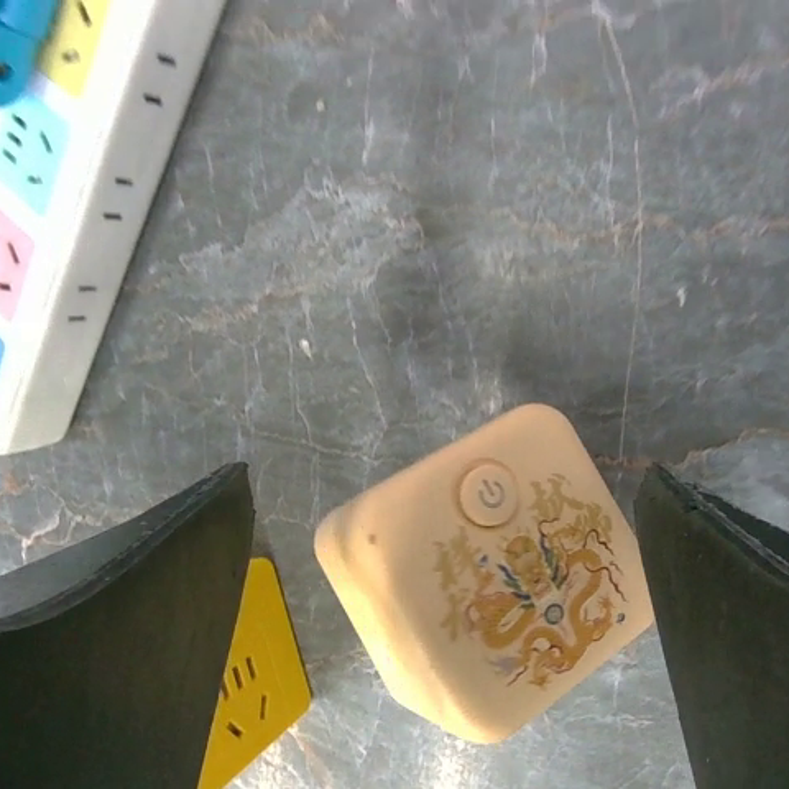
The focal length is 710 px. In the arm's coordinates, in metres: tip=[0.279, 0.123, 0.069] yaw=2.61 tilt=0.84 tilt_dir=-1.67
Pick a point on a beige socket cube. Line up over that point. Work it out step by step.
Beige socket cube: pixel (490, 576)
Spot straight below the gripper: (444, 476)
Offset right in the image ≈ 0.012 m
Offset up in the image ≈ -0.018 m
Image right, in the arm's axes = (cos(yaw), sin(yaw)) = (cos(2.61), sin(2.61)) = (-0.862, 0.507)
Image up, in the arm's axes = (-sin(yaw), cos(yaw)) = (-0.507, -0.862)
Move = offset right * image right + offset up * image up = 0.012 * (-0.862, 0.507) + (-0.018) * (-0.507, -0.862) = (-0.001, 0.022) m
New position = tip + move = (0.279, 0.123) + (-0.001, 0.022) = (0.278, 0.145) m
Distance to move = sqrt((-0.001)^2 + 0.022^2) = 0.022 m
Lined up to begin with (within 0.02 m)? 0.022 >= 0.02, so no
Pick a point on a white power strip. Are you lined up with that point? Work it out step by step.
White power strip: pixel (40, 216)
Spot straight below the gripper: (444, 476)
Offset right in the image ≈ -0.162 m
Offset up in the image ≈ 0.064 m
Image right, in the arm's axes = (cos(yaw), sin(yaw)) = (cos(2.61), sin(2.61)) = (-0.862, 0.507)
Image up, in the arm's axes = (-sin(yaw), cos(yaw)) = (-0.507, -0.862)
Move = offset right * image right + offset up * image up = -0.162 * (-0.862, 0.507) + 0.064 * (-0.507, -0.862) = (0.107, -0.137) m
New position = tip + move = (0.279, 0.123) + (0.107, -0.137) = (0.386, -0.014) m
Distance to move = sqrt(0.107^2 + (-0.137)^2) = 0.174 m
Lined up (within 0.02 m)? 0.174 >= 0.02, so no
